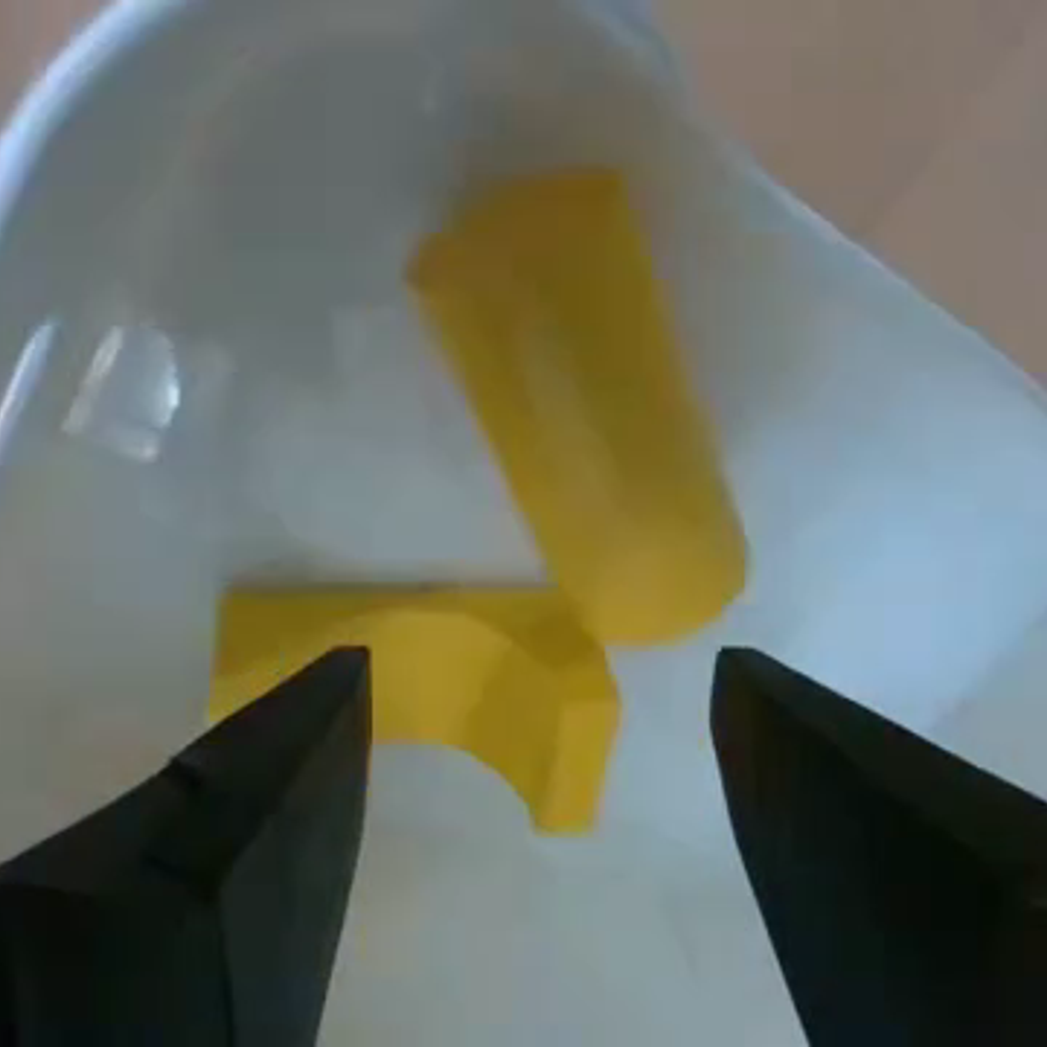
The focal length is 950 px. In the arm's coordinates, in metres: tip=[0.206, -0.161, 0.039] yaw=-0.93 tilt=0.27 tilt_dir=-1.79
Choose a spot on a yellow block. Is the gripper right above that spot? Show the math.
Yellow block: at (487, 664)
Going straight down, the gripper lands at: (475, 477)
Gap right in the picture ≈ 0.000 m
Gap up in the picture ≈ -0.027 m
Picture right, in the arm's axes = (cos(yaw), sin(yaw)) = (cos(-0.93), sin(-0.93)) = (0.598, -0.802)
Picture up, in the arm's axes = (-sin(yaw), cos(yaw)) = (0.802, 0.598)
Move = gap right · picture right + gap up · picture up = 0.000 · (0.598, -0.802) + (-0.027) · (0.802, 0.598) = (-0.022, -0.016) m
Goal = tip + move = (0.206, -0.161) + (-0.022, -0.016) = (0.184, -0.177) m
Length of the move = √((-0.022)² + (-0.016)²) = 0.027 m
Lined up (within 0.02 m)? 0.027 ≥ 0.02, so no
